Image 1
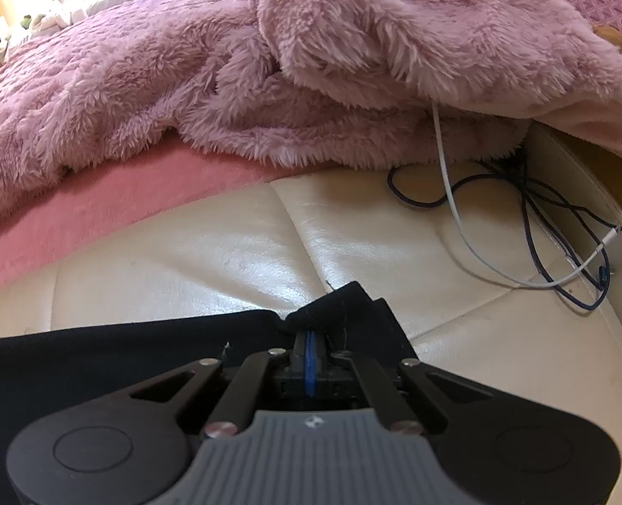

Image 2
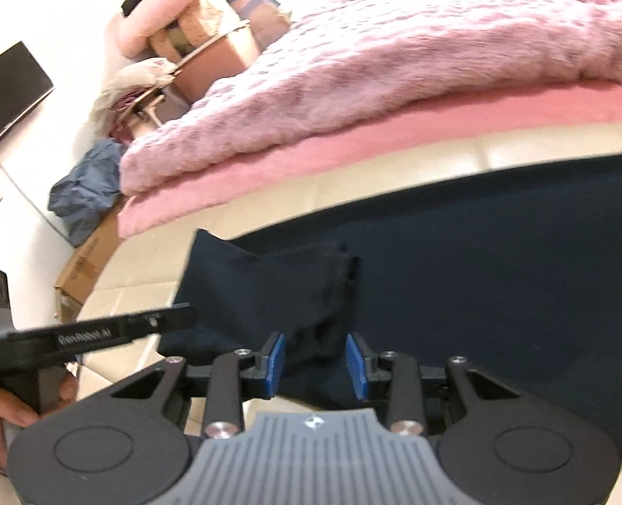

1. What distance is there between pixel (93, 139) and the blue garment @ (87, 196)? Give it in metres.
0.480 metres
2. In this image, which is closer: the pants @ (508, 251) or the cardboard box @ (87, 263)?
The pants
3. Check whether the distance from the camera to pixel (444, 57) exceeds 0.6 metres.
No
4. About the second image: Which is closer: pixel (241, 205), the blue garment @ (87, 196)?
Pixel (241, 205)
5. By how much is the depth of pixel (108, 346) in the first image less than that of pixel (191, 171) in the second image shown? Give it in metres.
0.448 metres
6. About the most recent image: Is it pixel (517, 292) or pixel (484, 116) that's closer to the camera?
Pixel (517, 292)
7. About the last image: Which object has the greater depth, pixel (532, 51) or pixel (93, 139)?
Pixel (93, 139)
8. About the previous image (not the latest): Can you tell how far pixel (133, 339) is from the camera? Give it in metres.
0.140 metres
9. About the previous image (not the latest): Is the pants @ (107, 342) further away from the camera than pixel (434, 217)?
No
